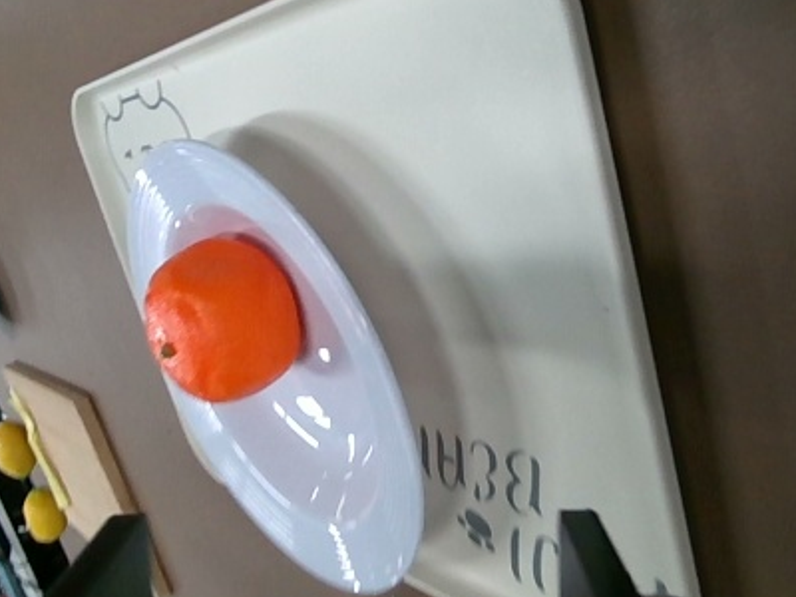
(1) Between the plate at (315, 454) and the orange at (223, 315), which sits closer to the tool tip?
Solution: It's the orange that's closer.
